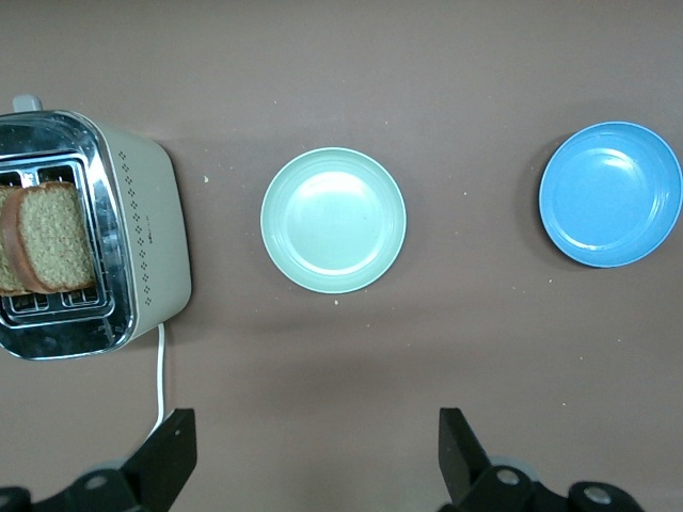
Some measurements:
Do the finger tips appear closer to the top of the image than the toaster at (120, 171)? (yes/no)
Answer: No
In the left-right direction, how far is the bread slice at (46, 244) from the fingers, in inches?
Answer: Left by 10.6 in
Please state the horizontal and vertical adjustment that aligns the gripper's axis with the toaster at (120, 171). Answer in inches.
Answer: Left by 8.8 in, then up by 5.2 in
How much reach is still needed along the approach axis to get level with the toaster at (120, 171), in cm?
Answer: 27.3 cm
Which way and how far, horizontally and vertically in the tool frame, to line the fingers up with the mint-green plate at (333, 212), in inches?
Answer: Left by 0.3 in, then up by 3.6 in
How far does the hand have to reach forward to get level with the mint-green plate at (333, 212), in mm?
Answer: 427 mm
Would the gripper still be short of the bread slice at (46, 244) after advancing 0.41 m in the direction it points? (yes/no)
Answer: No
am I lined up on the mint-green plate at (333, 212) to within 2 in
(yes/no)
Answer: No
